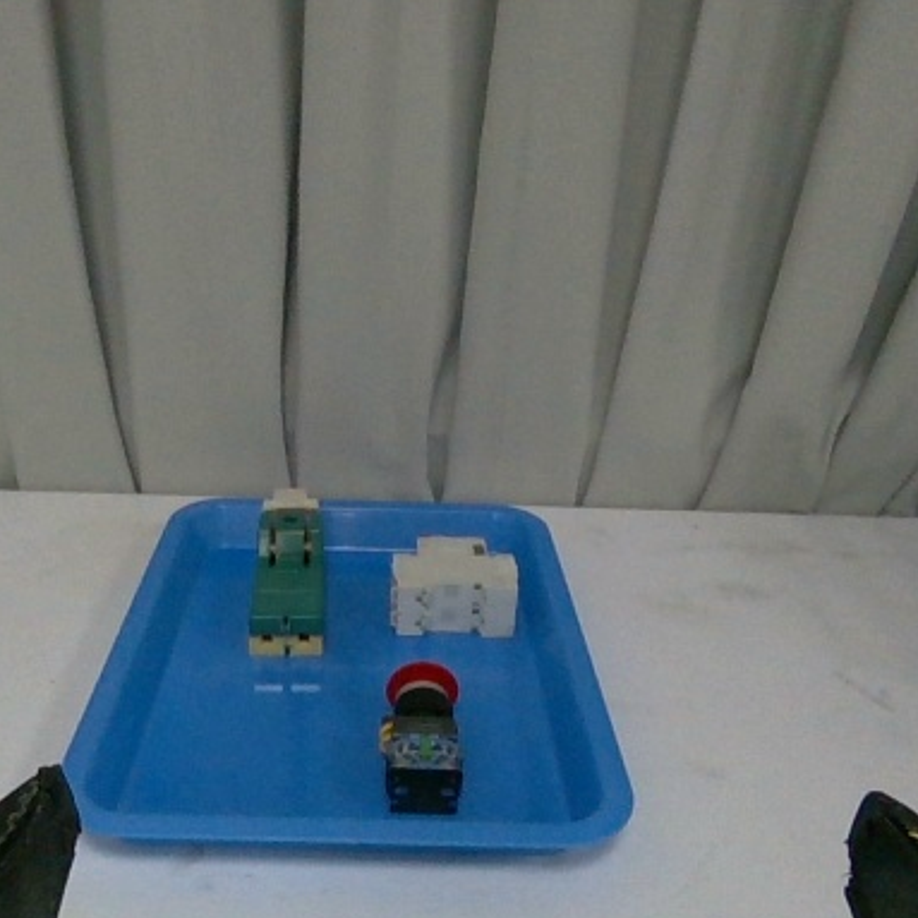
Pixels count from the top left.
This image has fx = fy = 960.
To reach the blue tray at [209, 741], which way would the white blocky component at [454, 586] need to slide across the image, right or left? Answer: left
Relative to where the blue tray at [209, 741] is in the frame, is the white blocky component up or down? Answer: up
Hey, can you tell me if the white blocky component is narrower than 0.03 m? True or false? Answer: false
